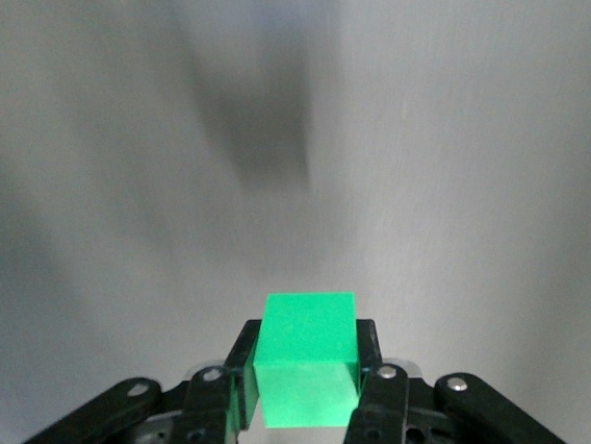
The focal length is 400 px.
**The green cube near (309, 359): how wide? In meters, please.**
~0.033 m

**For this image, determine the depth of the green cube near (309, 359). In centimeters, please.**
~12.8 cm

